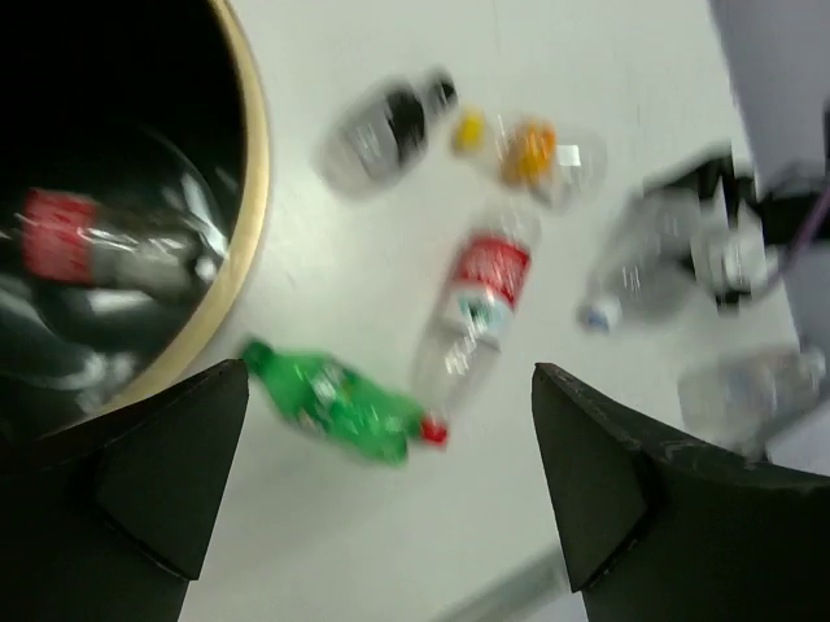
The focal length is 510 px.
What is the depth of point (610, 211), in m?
0.567
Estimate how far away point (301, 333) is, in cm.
44.4
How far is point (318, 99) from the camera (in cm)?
45.4
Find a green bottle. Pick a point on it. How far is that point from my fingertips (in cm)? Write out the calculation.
Where the fingertips would meet: at (386, 373), depth ≈ 14.9 cm
Green bottle: at (318, 394), depth ≈ 39.2 cm
Forward = object depth - fingertip depth = 39.2 - 14.9 = 24.3 cm
Right of the fingertips ≈ -6.1 cm
Down from the fingertips ≈ 4.4 cm
Distance = sqrt(forward^2 + right^2 + down^2) = sqrt(24.3^2 + (-6.1)^2 + 4.4^2) = 25.4 cm
